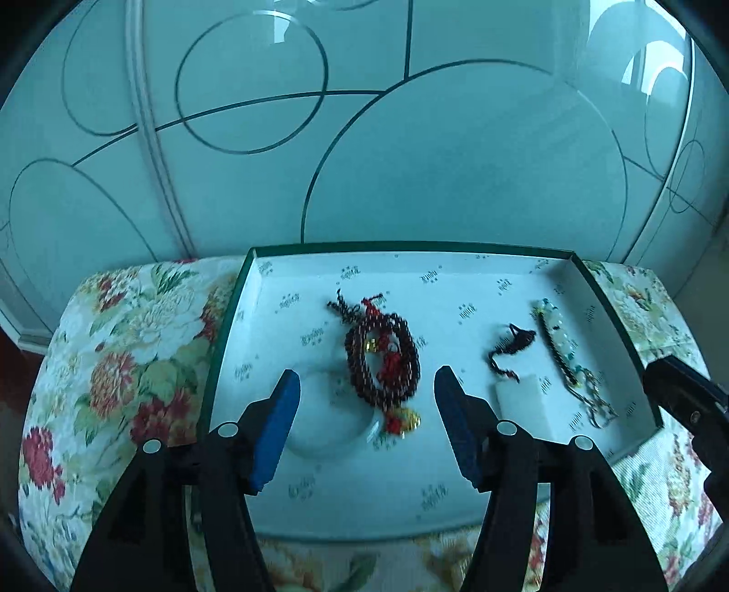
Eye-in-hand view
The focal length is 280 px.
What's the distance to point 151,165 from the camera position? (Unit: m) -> Somewhere near 0.211 metres.
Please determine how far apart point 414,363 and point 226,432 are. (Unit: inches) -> They're about 5.1 inches apart.
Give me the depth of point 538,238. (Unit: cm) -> The camera is 32.6 centimetres from point 538,238.
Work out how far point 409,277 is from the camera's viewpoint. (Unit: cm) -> Point 409,277 sits about 25.4 centimetres away.
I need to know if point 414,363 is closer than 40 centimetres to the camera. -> Yes.
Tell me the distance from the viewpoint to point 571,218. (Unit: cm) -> The depth is 30.0 centimetres.
